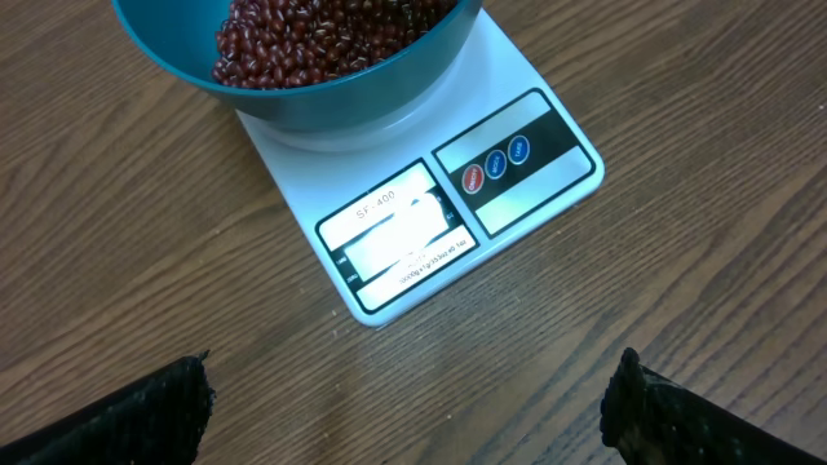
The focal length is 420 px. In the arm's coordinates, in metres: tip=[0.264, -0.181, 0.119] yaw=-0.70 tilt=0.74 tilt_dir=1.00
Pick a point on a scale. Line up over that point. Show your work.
Scale: at (427, 221)
Going straight down, the gripper lands at: (441, 366)
Offset right in the picture ≈ -0.005 m
Offset up in the picture ≈ 0.071 m
Picture right, in the arm's axes = (cos(yaw), sin(yaw)) = (cos(-0.70), sin(-0.70)) = (0.765, -0.644)
Picture up, in the arm's axes = (-sin(yaw), cos(yaw)) = (0.644, 0.765)
Move = offset right * picture right + offset up * picture up = -0.005 * (0.765, -0.644) + 0.071 * (0.644, 0.765) = (0.042, 0.058) m
Target = tip + move = (0.264, -0.181) + (0.042, 0.058) = (0.306, -0.123) m
Distance to move = sqrt(0.042^2 + 0.058^2) = 0.072 m
Lined up before moving (within 0.02 m)? 0.072 >= 0.02, so no
